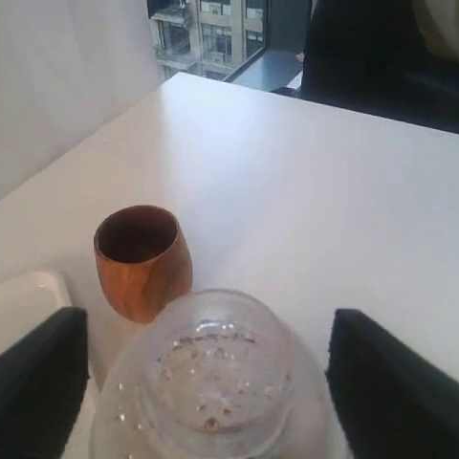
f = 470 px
How should I move, left or right, to get my gripper in line with the wooden cup?
left
Moving forward 0.4 m along where it's aimed, does the hand stay short of the wooden cup? (yes/no)
no
